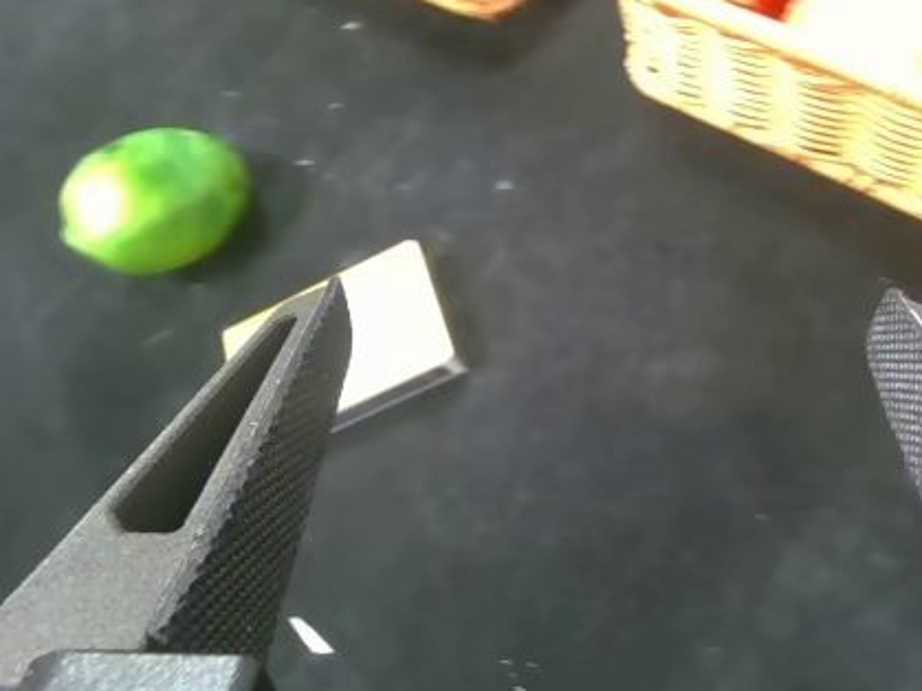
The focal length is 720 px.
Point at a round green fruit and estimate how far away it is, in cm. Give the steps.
Position in the image: (157, 188)
Edge pixels: (154, 130), (154, 271)
Size in pixels = 271 - 130 = 141 px
Actual size ~ 6.5 cm
Distance from the camera = focal length * actual size / size in pixels = 720 * 6.5 / 141 = 33.2 cm
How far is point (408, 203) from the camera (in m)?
0.35
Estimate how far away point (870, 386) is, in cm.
25.9
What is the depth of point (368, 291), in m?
0.31
